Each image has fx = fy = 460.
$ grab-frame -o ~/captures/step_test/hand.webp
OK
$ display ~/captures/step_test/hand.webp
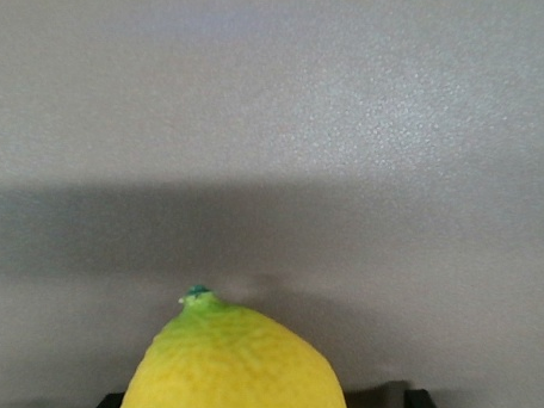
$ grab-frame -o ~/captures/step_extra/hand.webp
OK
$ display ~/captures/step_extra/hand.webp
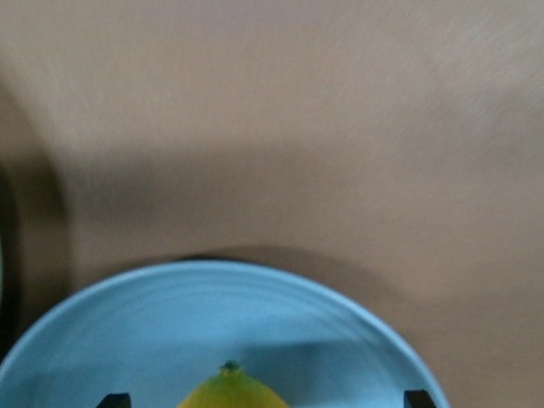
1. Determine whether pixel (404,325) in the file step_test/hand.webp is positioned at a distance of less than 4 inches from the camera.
no
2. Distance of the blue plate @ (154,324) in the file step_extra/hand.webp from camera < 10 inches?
yes
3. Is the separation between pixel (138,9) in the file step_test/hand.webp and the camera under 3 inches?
no
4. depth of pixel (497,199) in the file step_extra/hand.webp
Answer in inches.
I'd estimate 7.1 inches.
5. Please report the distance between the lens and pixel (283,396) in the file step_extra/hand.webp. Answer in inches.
Depth: 7.7 inches.
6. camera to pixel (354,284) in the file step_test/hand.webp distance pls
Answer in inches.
Around 5.6 inches.
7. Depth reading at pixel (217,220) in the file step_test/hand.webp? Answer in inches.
That's 5.6 inches.
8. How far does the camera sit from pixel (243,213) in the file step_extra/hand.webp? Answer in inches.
Its depth is about 7.4 inches.
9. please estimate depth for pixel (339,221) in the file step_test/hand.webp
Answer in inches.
Roughly 5.5 inches from the viewpoint.
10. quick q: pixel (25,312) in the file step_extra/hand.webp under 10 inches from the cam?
yes
